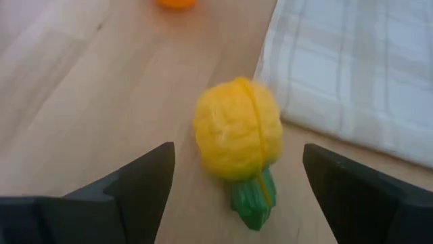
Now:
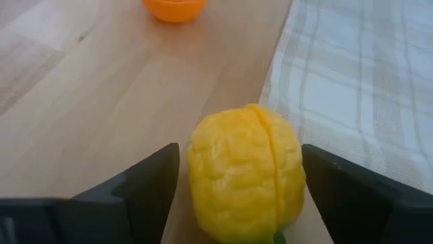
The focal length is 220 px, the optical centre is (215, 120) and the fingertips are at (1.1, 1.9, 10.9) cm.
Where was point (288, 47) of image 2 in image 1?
[279, 25]
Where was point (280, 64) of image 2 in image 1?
[272, 42]
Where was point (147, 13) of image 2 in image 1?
[153, 1]
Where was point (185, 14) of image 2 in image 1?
[185, 0]
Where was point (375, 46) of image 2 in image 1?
[357, 21]
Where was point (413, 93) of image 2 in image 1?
[386, 62]
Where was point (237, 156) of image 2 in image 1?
[231, 117]
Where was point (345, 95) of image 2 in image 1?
[327, 66]
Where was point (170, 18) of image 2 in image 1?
[173, 4]
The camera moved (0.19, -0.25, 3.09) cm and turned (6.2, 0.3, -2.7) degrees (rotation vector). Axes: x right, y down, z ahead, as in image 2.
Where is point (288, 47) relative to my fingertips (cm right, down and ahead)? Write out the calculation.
In image 1: (279, 25)
Lens distortion: small
With the camera's turn undone = (279, 25) rotated by (-6.2, -0.3, 2.7) degrees = (279, 55)
Shift in x = 279 − 288 = -9 px, too small to triangulate
Estimated depth ≈ 16.7 cm
Right of the camera = (x − centre x) × depth ÷ focal length = (288 − 215) × 16.7 ÷ 220 = 5.5 cm
Down from the camera = (y − centre y) × depth ÷ focal length = (47 − 120) × 16.7 ÷ 220 = -5.5 cm
Offset = (right, down, depth) − fingertips = (5.5, -5.5, 16.7) − (1.1, 1.9, 10.9) = (4.4, -7.4, 5.8) cm
Between the fingers? no
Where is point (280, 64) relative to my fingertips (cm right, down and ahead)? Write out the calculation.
In image 1: (272, 42)
Lens distortion: small
With the camera's turn undone = (272, 42) rotated by (-6.2, -0.3, 2.7) degrees = (272, 71)
Shift in x = 272 − 280 = -8 px, too small to triangulate
Estimated depth ≈ 15.7 cm
Right of the camera = (x − centre x) × depth ÷ focal length = (280 − 215) × 15.7 ÷ 220 = 4.6 cm
Down from the camera = (y − centre y) × depth ÷ focal length = (64 − 120) × 15.7 ÷ 220 = -4.0 cm
Offset = (right, down, depth) − fingertips = (4.6, -4.0, 15.7) − (1.1, 1.9, 10.9) = (3.5, -5.9, 4.8) cm
Between the fingers? no
